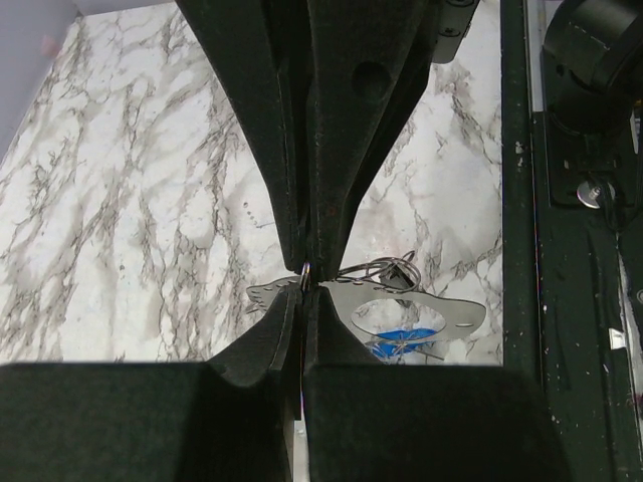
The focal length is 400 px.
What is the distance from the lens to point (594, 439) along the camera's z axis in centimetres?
29.4

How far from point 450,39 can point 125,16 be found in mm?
743

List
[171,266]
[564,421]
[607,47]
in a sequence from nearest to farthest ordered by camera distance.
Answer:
[607,47], [564,421], [171,266]

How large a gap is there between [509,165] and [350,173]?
1.154 ft

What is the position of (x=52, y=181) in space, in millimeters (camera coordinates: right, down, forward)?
(-386, -92, 552)

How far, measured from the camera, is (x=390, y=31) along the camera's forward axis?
6.6cm

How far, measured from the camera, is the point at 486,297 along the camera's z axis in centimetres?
35.0

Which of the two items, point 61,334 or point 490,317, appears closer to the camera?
point 490,317

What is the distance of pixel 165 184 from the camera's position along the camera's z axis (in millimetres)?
495

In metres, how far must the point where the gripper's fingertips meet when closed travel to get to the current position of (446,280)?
0.25

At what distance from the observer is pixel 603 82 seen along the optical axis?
28.5cm

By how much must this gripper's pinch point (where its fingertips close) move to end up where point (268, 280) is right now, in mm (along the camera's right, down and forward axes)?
(-51, 17, 260)

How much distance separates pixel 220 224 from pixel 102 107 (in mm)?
311

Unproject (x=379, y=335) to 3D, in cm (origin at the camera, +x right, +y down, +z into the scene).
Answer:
(4.9, 8.1, 35.5)

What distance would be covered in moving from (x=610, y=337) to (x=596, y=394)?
4.7 centimetres

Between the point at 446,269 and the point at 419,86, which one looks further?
the point at 446,269

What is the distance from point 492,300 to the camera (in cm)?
34.8

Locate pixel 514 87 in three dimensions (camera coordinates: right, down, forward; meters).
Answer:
(0.207, -0.172, 0.426)

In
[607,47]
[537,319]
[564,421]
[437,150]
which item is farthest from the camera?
[437,150]

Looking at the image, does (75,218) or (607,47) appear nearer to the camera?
(607,47)

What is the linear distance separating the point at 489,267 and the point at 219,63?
13.08 inches

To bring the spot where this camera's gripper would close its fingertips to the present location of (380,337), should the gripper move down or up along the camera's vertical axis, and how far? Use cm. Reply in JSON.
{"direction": "down", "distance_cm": 6.4}

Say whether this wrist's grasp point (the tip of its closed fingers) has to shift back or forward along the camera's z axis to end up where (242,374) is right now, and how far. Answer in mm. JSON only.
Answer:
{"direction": "back", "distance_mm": 80}

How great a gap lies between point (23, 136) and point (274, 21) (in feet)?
2.36

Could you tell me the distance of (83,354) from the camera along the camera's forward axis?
1.417 ft

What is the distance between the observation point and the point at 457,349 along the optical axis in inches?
13.37

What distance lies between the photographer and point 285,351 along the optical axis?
3.32 inches
